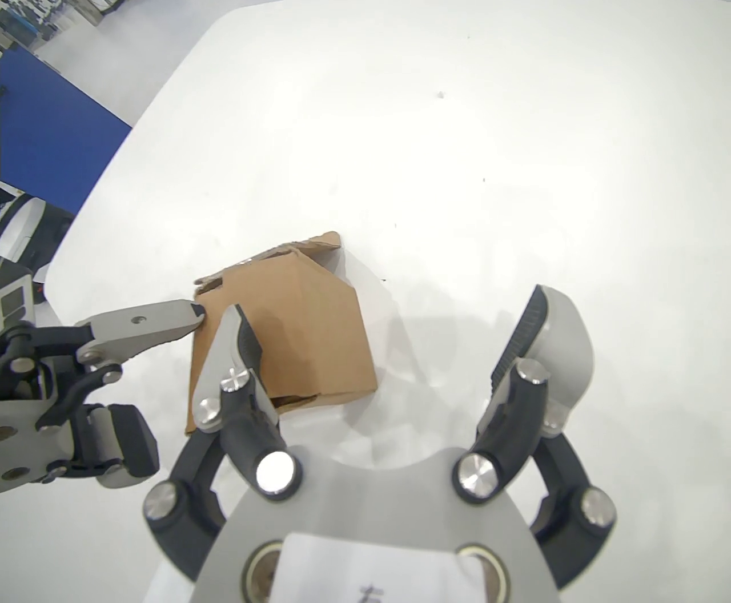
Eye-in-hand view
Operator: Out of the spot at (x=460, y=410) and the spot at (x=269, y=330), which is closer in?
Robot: The spot at (x=269, y=330)
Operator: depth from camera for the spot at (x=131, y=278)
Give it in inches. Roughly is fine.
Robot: Around 12 inches
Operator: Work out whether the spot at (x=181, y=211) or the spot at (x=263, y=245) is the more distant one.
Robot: The spot at (x=181, y=211)
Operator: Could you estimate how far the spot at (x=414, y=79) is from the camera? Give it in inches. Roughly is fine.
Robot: Around 11 inches
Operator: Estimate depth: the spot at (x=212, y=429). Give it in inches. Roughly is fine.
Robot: Around 3 inches
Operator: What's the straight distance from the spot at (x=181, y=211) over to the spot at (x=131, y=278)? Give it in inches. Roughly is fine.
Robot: Around 4 inches
